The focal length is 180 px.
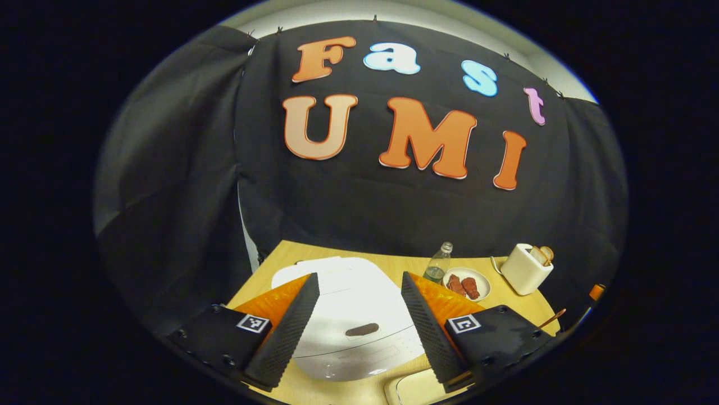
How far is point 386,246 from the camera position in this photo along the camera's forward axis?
28.80 inches

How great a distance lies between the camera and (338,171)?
62.2 centimetres

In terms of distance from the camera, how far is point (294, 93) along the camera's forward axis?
514 millimetres

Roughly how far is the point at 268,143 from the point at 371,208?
1.658 feet

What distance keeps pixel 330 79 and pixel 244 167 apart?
54.8cm

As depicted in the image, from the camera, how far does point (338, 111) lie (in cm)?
53.4

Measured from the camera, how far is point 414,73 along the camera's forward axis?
45.3 centimetres

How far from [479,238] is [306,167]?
0.81m

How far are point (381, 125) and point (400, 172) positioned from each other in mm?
194

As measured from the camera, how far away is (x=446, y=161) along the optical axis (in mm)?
570

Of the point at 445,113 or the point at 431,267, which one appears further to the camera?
the point at 445,113

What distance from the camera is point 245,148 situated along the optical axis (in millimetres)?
625

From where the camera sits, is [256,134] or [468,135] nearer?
[468,135]

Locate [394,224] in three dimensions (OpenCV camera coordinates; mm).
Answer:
(130, 87, 685)

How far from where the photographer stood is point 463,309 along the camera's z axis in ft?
0.26

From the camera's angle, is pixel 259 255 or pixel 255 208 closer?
pixel 255 208

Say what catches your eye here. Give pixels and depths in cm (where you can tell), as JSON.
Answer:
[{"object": "boxy white toaster", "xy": [525, 270]}, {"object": "white plate", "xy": [481, 277], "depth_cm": 49.7}, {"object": "dark oval button", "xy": [362, 329]}, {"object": "clear plastic bottle", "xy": [438, 263]}]

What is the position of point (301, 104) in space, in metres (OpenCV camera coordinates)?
(-0.213, -0.407, 0.531)
